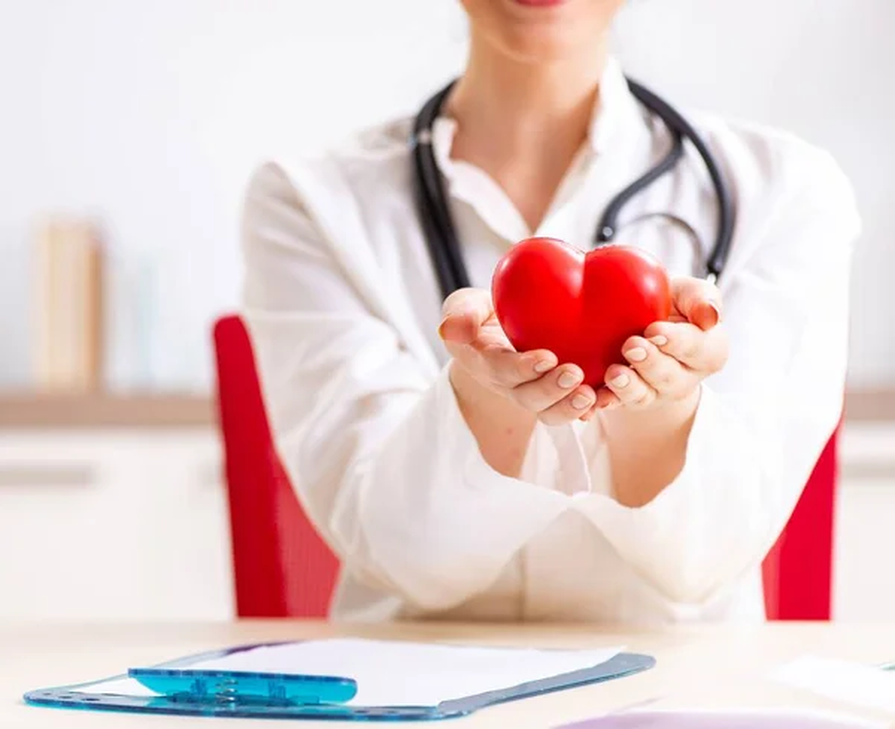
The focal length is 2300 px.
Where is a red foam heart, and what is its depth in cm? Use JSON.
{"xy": [579, 300], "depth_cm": 124.4}
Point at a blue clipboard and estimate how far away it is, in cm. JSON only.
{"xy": [293, 692], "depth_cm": 109.2}
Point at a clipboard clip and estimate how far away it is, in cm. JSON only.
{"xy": [245, 686], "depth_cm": 109.9}
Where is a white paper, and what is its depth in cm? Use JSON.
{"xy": [399, 670], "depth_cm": 117.9}
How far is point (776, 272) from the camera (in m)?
1.56
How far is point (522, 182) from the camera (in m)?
1.66
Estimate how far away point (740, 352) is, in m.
1.52
